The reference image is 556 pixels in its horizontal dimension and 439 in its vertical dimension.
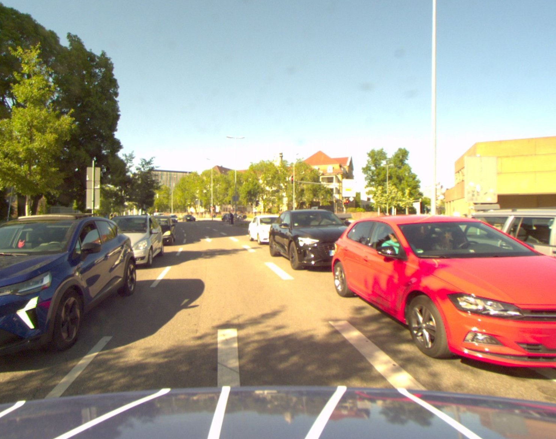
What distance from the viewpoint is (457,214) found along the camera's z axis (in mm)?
41469

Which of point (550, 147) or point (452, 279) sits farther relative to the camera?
point (550, 147)

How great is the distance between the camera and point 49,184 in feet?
29.5

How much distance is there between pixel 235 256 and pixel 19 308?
1004 centimetres

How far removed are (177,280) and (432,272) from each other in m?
6.25

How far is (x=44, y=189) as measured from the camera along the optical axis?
352 inches

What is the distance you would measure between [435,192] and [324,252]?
8.47 meters

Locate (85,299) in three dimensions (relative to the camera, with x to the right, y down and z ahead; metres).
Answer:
(-2.60, 1.07, 4.23)

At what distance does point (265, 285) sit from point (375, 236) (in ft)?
11.2

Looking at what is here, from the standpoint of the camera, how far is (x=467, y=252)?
5420 mm

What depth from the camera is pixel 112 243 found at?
5.83 m

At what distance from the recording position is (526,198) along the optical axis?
3558cm

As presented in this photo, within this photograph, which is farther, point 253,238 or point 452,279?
point 253,238

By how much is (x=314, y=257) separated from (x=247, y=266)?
2905 mm

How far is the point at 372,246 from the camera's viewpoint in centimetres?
527

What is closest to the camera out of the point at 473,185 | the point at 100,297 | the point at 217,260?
the point at 100,297

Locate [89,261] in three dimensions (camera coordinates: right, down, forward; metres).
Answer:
(-2.55, 0.57, 4.23)

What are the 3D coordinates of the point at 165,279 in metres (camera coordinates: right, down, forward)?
(-2.97, 1.57, 8.49)

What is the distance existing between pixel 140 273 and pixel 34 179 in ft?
13.9

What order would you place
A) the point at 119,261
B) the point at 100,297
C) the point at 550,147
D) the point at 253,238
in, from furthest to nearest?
the point at 550,147 → the point at 253,238 → the point at 119,261 → the point at 100,297

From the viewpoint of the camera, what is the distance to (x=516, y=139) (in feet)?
107

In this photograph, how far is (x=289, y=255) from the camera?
31.6ft

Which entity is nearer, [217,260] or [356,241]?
[356,241]
